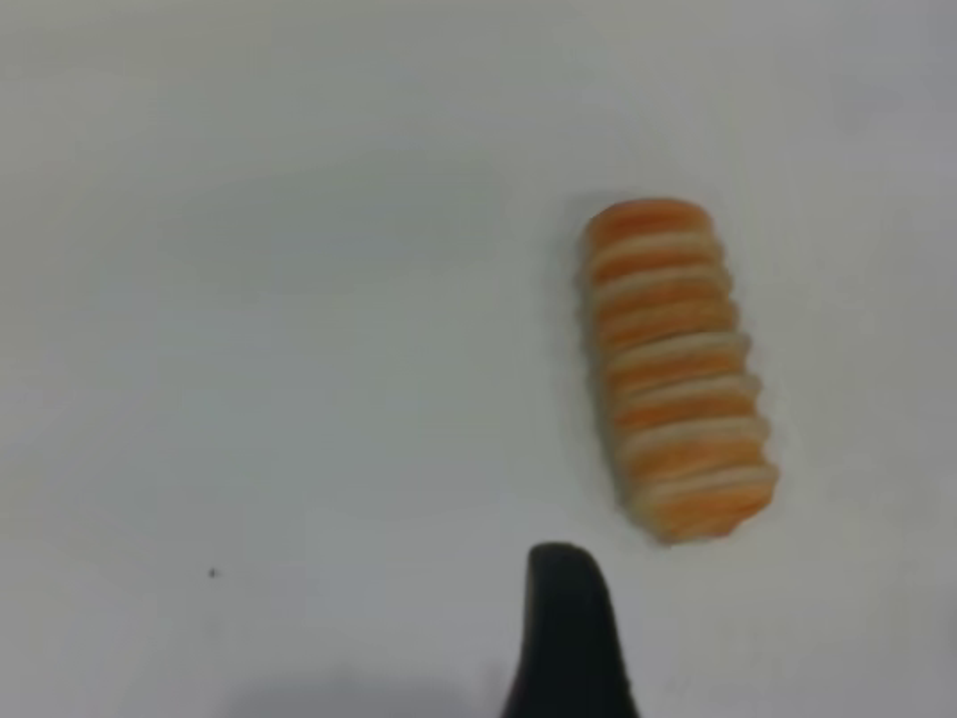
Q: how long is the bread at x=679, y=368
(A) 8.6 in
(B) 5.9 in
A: (B)
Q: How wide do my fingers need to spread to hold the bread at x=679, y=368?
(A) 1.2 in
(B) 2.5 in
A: (B)
